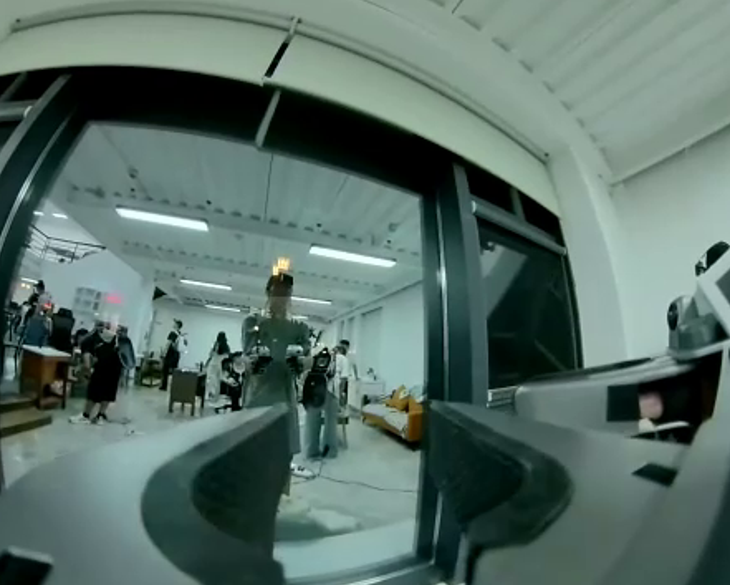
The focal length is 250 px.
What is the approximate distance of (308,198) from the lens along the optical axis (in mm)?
2533

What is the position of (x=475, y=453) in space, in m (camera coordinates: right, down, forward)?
(0.033, 0.047, 0.063)

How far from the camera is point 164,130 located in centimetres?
74.5

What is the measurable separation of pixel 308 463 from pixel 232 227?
2.961m

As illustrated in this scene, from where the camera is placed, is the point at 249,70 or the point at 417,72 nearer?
the point at 249,70

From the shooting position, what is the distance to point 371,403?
4.663m

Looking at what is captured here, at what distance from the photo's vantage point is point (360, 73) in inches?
32.09

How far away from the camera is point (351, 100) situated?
746 mm

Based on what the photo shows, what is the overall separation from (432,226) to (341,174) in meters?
1.473

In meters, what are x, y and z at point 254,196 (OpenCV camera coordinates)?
(-1.217, -1.055, 2.481)

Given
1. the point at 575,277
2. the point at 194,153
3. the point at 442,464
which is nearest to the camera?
the point at 442,464

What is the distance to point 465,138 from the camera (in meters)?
0.985

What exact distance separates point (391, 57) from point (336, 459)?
361.3 cm

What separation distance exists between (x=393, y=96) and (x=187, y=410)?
514.7 cm

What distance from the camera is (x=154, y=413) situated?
296.6 centimetres

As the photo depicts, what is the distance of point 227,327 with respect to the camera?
4660 millimetres

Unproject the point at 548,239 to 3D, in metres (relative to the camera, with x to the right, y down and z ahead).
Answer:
(1.015, -0.286, 1.185)

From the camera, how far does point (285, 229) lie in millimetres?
3098

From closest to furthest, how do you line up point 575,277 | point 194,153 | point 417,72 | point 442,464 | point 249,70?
point 442,464 → point 249,70 → point 417,72 → point 575,277 → point 194,153

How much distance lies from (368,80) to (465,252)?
0.799 meters

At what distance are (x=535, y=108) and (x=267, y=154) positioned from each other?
79.39 inches

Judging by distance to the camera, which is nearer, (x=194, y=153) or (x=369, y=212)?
(x=194, y=153)

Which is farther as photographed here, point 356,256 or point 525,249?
point 356,256
